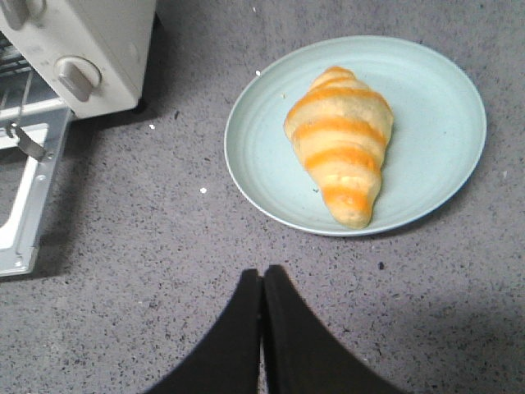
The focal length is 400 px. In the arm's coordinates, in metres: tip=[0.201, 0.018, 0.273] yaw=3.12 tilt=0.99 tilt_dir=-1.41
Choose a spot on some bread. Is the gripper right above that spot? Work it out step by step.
Bread: pixel (338, 127)
Where the gripper would land: (338, 385)
Gap right in the picture: about 0.027 m
Gap up in the picture: about 0.161 m
Picture right, in the arm's axes = (cos(yaw), sin(yaw)) = (cos(3.12), sin(3.12)) = (-1.000, 0.022)
Picture up, in the arm's axes = (-sin(yaw), cos(yaw)) = (-0.022, -1.000)
Move = gap right * picture right + gap up * picture up = 0.027 * (-1.000, 0.022) + 0.161 * (-0.022, -1.000) = (-0.031, -0.160) m
Goal = tip + move = (0.201, 0.018) + (-0.031, -0.160) = (0.170, -0.142) m
Distance to move = sqrt((-0.031)^2 + (-0.160)^2) = 0.163 m
Lined up (within 0.02 m)? 0.163 >= 0.02, so no
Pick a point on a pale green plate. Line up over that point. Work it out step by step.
Pale green plate: pixel (440, 123)
Where the gripper would land: (338, 385)
Gap right in the picture: about 0.105 m
Gap up in the picture: about 0.182 m
Picture right, in the arm's axes = (cos(yaw), sin(yaw)) = (cos(3.12), sin(3.12)) = (-1.000, 0.022)
Picture up, in the arm's axes = (-sin(yaw), cos(yaw)) = (-0.022, -1.000)
Move = gap right * picture right + gap up * picture up = 0.105 * (-1.000, 0.022) + 0.182 * (-0.022, -1.000) = (-0.109, -0.180) m
Goal = tip + move = (0.201, 0.018) + (-0.109, -0.180) = (0.092, -0.162) m
Distance to move = sqrt((-0.109)^2 + (-0.180)^2) = 0.210 m
Lined up already (within 0.02 m)? 0.210 >= 0.02, so no
